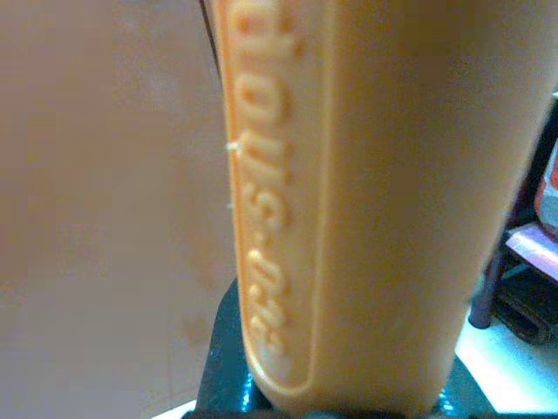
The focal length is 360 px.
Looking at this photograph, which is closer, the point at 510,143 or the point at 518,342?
the point at 510,143

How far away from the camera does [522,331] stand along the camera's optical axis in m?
0.813

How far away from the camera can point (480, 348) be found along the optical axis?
82.4cm

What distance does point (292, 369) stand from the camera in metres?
0.064

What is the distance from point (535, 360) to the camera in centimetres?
79.2

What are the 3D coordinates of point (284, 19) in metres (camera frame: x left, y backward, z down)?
(0.000, -0.046, -0.025)

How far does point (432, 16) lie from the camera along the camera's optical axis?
0.131 ft

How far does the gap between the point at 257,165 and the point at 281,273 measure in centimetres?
1.9

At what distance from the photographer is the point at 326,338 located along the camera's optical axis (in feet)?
0.199

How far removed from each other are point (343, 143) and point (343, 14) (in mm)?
16

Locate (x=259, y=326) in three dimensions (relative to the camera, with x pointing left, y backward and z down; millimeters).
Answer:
(4, -68, 23)

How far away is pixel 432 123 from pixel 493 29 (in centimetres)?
1.2

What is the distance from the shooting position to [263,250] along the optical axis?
62 millimetres

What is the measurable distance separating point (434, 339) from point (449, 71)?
43mm

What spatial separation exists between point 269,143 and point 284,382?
0.143ft

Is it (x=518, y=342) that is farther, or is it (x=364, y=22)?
(x=518, y=342)

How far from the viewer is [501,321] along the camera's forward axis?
846mm

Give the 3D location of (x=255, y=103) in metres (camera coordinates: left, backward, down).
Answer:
(0.004, -0.054, -0.016)

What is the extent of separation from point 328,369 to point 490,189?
40 millimetres

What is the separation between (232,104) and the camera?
0.058 metres

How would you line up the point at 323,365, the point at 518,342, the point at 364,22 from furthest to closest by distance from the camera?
the point at 518,342, the point at 323,365, the point at 364,22

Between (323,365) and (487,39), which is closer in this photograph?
(487,39)

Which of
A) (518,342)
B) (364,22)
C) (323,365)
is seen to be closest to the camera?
(364,22)
